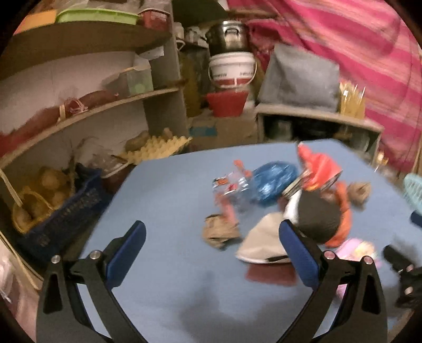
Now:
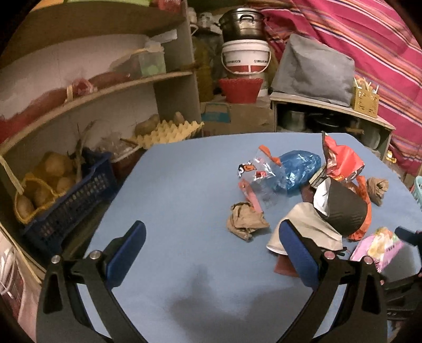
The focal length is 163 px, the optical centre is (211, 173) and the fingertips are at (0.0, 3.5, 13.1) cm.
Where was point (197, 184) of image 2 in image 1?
[178, 197]
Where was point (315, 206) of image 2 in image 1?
[285, 216]
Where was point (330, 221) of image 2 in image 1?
[302, 229]
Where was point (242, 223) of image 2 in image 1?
[213, 233]
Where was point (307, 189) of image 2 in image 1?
[283, 199]
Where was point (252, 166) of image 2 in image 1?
[225, 180]
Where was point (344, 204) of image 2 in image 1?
[316, 212]
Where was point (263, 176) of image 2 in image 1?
[235, 189]
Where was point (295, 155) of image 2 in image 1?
[271, 167]
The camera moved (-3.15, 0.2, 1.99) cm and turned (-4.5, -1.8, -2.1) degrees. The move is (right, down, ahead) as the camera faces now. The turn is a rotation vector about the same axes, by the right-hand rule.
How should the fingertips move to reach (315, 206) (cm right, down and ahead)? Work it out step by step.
Same point in image 1: (285, 216)
Lens distortion: too large to triangulate
Depth by eye ≈ 18.1 cm
Right of the camera ≈ 13.8 cm
Down from the camera ≈ 4.5 cm
Offset = (right, down, depth) − fingertips = (13.8, 4.5, 18.1) − (0.0, 3.5, 13.1) = (13.8, 1.0, 5.0) cm
Between the fingers? no
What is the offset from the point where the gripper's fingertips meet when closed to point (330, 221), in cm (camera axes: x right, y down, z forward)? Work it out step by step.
Same point in image 1: (302, 229)
Lens distortion: too large to triangulate
Depth by eye ≈ 14.7 cm
Right of the camera ≈ 13.9 cm
Down from the camera ≈ 5.7 cm
Offset = (right, down, depth) − fingertips = (13.9, 5.7, 14.7) − (0.0, 3.5, 13.1) = (13.9, 2.2, 1.6) cm
Between the fingers? no
